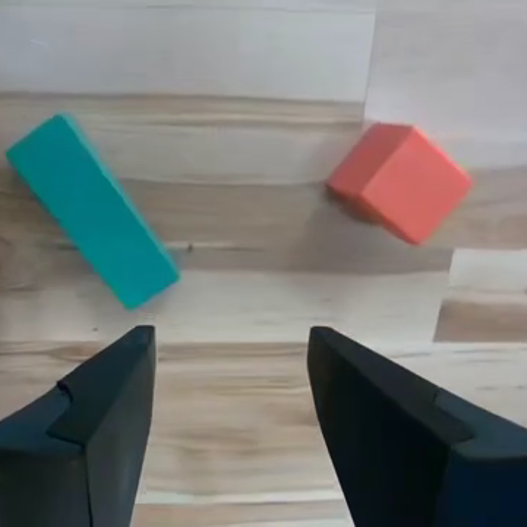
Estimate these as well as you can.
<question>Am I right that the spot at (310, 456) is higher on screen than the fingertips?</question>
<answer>No.</answer>
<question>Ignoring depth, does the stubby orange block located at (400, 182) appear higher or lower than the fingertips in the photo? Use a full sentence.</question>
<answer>In the photo, the stubby orange block located at (400, 182) appears higher than the fingertips.</answer>
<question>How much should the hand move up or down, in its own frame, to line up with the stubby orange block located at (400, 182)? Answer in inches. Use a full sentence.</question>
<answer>The up/down move of the end effector in its own frame that lines it up with the stubby orange block located at (400, 182) is 1.1 inches up.</answer>
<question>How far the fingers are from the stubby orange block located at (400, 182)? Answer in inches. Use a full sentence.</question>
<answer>The stubby orange block located at (400, 182) sits 3.4 inches from the gripper's fingertips.</answer>
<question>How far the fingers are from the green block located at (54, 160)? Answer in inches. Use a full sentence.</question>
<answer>The green block located at (54, 160) sits 3.8 inches from the gripper's fingertips.</answer>
